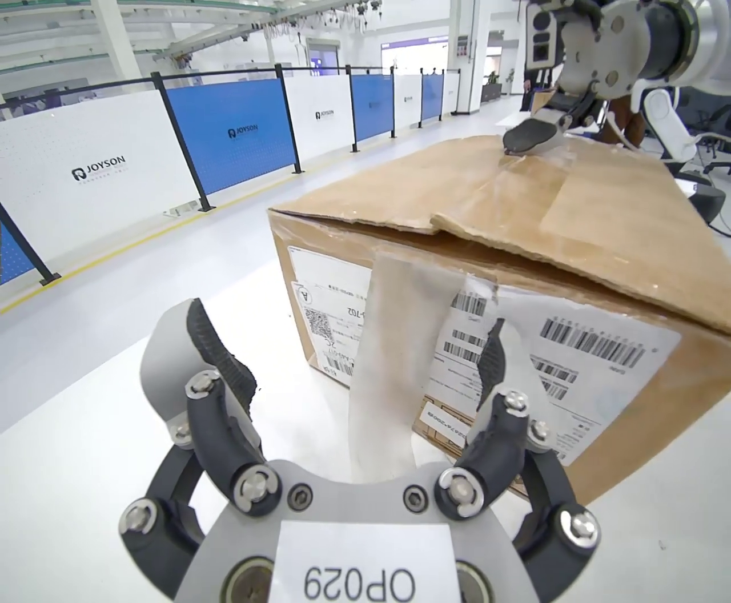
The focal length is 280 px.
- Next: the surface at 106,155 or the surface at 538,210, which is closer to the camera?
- In this photo, of the surface at 106,155 and the surface at 538,210, the one closer to the camera is the surface at 538,210.
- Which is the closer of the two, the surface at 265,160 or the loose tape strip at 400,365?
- From the camera's viewpoint, the closer of the surface at 265,160 and the loose tape strip at 400,365 is the loose tape strip at 400,365.
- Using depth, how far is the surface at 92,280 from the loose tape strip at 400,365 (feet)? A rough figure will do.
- The estimated distance from the loose tape strip at 400,365 to the surface at 92,280 is 8 feet.
